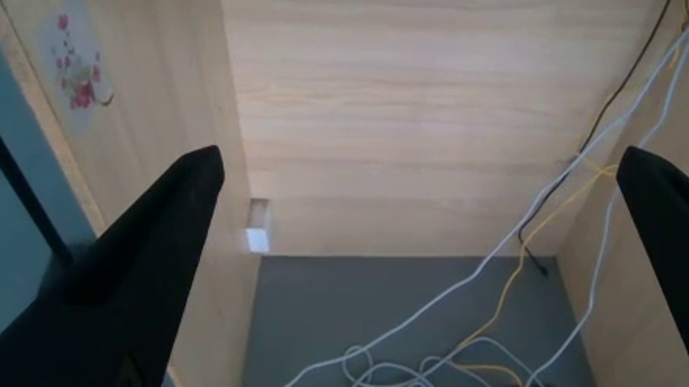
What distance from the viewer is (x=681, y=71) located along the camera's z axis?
2.615 ft

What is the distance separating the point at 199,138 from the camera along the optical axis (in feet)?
2.28

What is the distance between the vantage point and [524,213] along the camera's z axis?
113.5 centimetres

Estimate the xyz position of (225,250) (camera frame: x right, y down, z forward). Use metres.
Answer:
(-0.191, 0.094, 0.882)

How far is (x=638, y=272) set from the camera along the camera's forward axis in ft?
3.02

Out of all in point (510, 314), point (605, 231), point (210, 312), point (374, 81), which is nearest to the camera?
point (210, 312)

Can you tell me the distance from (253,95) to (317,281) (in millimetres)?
479

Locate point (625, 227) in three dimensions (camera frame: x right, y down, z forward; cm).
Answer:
(53.6, 6.5, 96.4)

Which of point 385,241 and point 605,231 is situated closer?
point 605,231

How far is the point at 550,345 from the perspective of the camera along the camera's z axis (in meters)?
1.11

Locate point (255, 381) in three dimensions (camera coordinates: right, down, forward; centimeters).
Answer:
(-17.3, 37.4, 106.8)

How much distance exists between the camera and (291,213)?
112.5cm

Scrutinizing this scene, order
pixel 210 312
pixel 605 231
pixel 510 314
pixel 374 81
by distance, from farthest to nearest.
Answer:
pixel 510 314
pixel 605 231
pixel 374 81
pixel 210 312

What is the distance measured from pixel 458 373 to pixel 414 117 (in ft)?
1.75

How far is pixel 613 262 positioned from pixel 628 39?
1.407 ft

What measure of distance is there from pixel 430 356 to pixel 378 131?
0.49m

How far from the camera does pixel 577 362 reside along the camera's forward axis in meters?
1.09

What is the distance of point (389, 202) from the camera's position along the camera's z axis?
110.7 cm

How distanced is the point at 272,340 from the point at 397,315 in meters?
0.27

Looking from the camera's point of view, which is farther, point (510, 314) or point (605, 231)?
point (510, 314)

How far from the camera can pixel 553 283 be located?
46.90 inches

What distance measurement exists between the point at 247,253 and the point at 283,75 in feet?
1.24

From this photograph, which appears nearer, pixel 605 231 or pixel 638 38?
pixel 638 38
